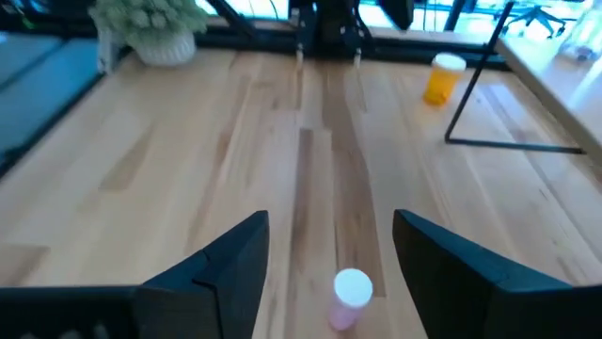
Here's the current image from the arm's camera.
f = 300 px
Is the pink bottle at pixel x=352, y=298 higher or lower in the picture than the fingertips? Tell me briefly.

In the picture, the pink bottle at pixel x=352, y=298 appears lower than the fingertips.

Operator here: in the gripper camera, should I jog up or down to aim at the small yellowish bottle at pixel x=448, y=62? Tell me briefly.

Shift up.

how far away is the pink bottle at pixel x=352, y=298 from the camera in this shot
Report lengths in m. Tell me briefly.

Approximately 0.202 m.

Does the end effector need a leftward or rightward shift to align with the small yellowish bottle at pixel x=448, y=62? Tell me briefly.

Right, I think.

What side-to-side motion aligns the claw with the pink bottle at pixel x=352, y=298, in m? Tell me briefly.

0.020 m right, roughly.

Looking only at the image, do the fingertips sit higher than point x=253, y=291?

Yes.

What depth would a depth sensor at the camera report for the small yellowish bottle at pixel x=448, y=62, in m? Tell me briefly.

Estimated at 0.453 m.

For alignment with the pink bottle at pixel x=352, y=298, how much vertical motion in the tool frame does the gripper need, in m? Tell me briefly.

Go 0.094 m down.

